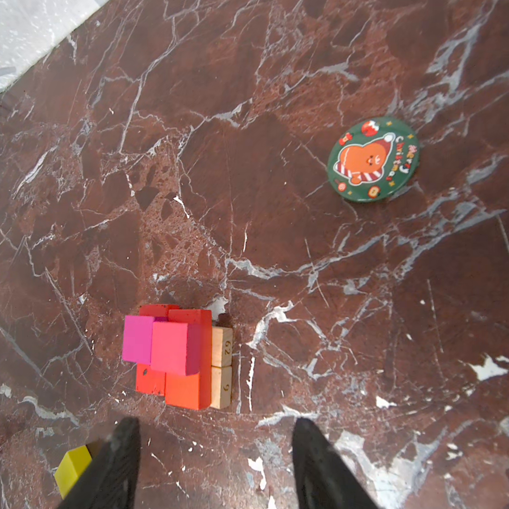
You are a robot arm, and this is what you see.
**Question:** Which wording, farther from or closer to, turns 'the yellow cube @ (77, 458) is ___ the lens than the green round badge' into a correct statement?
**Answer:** farther from

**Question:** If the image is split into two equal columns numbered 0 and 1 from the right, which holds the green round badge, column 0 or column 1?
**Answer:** column 0

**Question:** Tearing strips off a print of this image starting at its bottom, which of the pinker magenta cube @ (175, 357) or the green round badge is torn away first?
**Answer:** the pinker magenta cube

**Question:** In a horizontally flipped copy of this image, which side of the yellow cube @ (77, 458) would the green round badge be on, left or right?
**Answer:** left

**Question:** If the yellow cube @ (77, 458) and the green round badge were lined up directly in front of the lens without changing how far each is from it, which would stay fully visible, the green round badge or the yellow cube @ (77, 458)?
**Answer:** the green round badge

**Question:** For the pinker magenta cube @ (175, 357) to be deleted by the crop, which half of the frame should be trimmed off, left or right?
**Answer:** left

